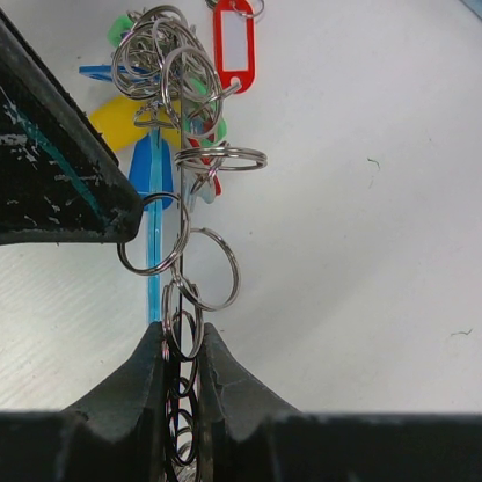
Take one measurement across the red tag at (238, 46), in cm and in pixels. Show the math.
Physical size ~ 2.2 cm
Edge pixels: (214, 46), (254, 46)
Size in pixels = 254 - 214 = 40 px
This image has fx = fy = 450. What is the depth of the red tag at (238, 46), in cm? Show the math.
Depth = focal length * physical size / size in pixels = 450 * 2.2 / 40 = 24.8 cm
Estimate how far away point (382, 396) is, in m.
0.302
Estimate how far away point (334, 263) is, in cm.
27.7
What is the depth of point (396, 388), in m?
0.303
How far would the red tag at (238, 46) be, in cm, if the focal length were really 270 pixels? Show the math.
Depth = focal length * physical size / size in pixels = 270 * 2.2 / 40 = 14.8 cm
